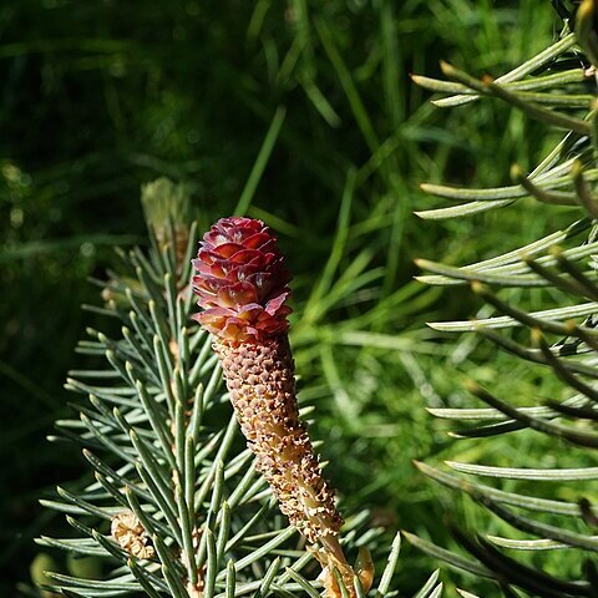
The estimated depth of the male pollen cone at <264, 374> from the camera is 5.8 in.
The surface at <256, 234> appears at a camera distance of 5.9 in.
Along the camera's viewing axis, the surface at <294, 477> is 5.8 in out.
